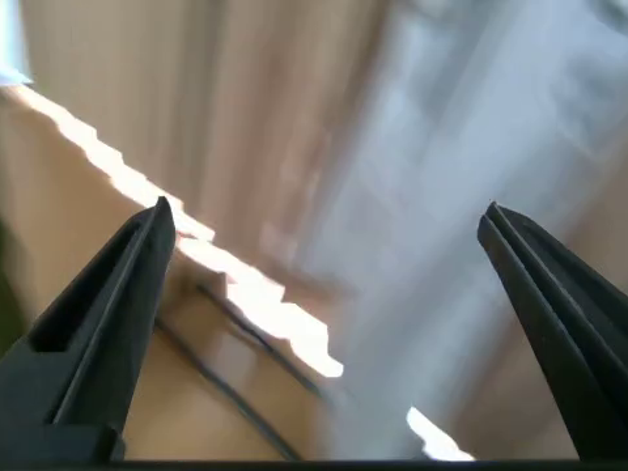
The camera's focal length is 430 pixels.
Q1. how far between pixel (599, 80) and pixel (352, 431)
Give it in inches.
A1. 20.3 inches

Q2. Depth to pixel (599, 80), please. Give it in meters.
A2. 0.331 meters

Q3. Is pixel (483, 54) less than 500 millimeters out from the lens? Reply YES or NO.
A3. YES

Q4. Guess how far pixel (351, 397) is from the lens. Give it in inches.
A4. 24.0 inches

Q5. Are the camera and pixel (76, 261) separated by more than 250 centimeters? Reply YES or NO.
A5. NO

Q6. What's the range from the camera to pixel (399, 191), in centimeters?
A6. 50.2 centimeters

